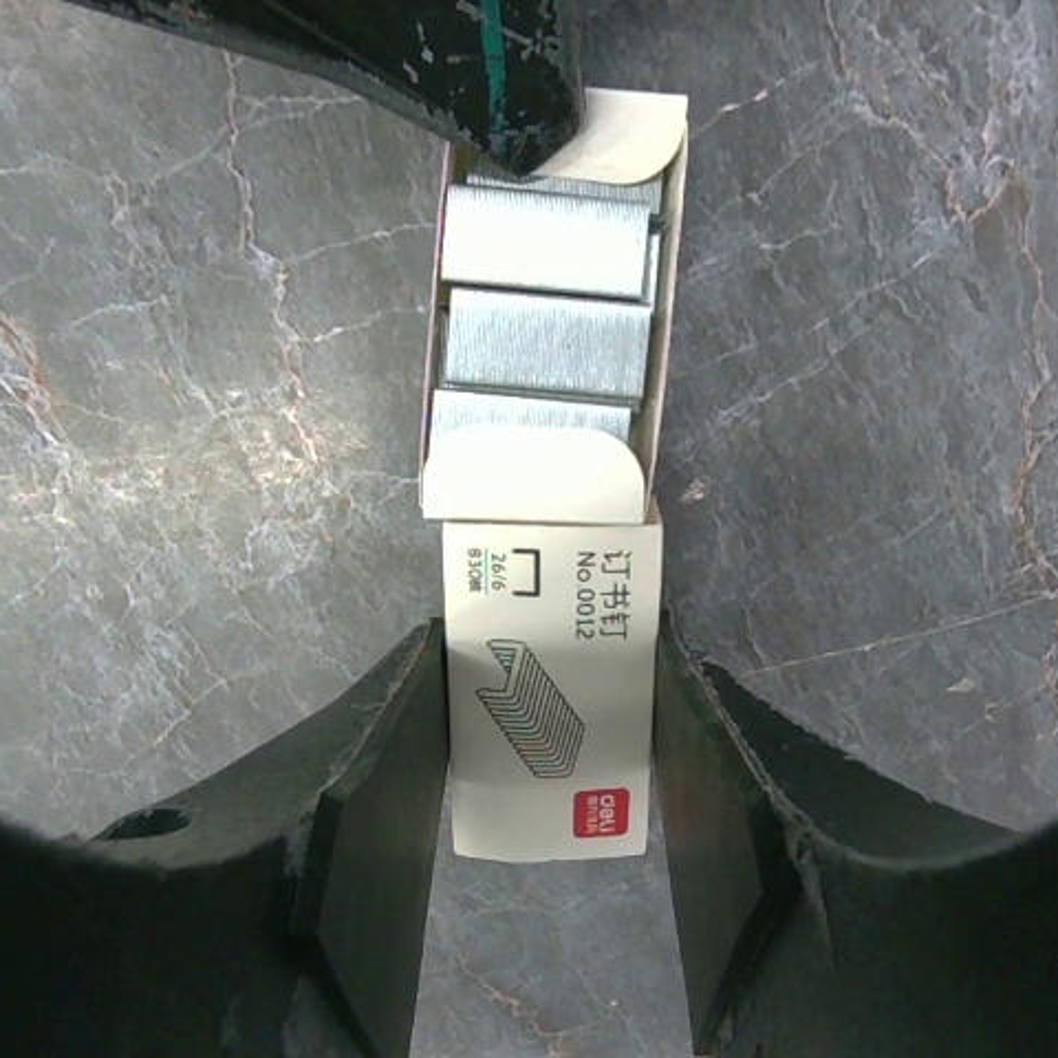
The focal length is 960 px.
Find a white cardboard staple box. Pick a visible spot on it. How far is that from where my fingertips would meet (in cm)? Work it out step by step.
Where the fingertips would meet: at (547, 639), depth ≈ 15.0 cm
White cardboard staple box: at (538, 490), depth ≈ 12.7 cm
Forward = object depth − fingertip depth = 12.7 − 15.0 = -2.3 cm
Right of the fingertips ≈ -0.1 cm
Down from the fingertips ≈ -2.2 cm
Distance = √(forward² + right² + down²) = √((-2.3)² + (-0.1)² + (-2.2)²) = 3.2 cm
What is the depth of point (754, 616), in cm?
15.4
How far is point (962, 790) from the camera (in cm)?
16.5
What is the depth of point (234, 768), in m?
0.089
